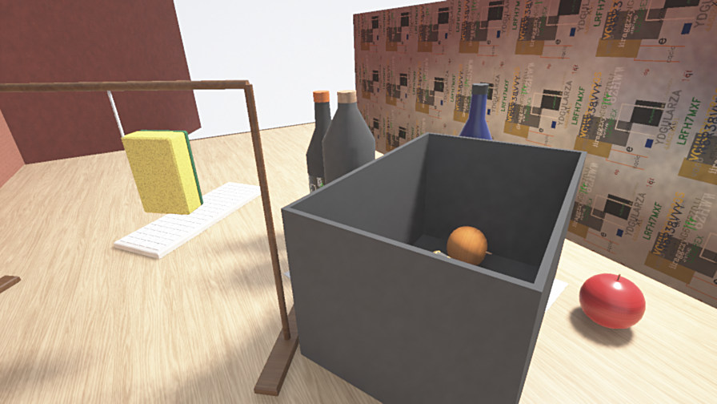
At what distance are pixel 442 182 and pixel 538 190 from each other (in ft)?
0.550

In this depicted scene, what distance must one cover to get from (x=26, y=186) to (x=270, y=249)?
115.1 centimetres

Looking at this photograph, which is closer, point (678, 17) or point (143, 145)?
point (143, 145)

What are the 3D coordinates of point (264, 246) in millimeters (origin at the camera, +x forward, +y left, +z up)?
(732, 196, -93)

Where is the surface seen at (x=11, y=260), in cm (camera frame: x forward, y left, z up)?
(71.2, 70.4, -11.9)

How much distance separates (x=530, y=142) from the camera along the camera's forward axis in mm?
1016

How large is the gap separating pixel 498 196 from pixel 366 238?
0.387m

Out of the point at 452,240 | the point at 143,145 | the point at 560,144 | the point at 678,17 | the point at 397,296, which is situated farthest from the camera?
the point at 560,144

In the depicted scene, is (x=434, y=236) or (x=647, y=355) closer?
(x=647, y=355)

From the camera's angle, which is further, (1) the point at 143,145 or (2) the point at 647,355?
(2) the point at 647,355

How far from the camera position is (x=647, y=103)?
0.749 metres

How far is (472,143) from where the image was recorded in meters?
0.616

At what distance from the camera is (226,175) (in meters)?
1.125

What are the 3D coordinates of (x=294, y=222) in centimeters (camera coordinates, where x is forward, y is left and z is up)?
(37.9, 6.9, -2.2)

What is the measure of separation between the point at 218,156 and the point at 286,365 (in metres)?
1.040

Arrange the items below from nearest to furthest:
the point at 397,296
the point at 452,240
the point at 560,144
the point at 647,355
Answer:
1. the point at 397,296
2. the point at 647,355
3. the point at 452,240
4. the point at 560,144

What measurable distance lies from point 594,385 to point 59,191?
1.352m

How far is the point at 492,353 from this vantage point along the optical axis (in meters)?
0.292

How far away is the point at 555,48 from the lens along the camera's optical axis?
0.891 meters

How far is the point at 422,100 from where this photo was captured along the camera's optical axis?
1.394 m

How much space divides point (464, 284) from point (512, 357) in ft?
0.231

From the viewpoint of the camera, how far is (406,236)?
675 mm

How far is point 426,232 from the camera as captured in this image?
741mm
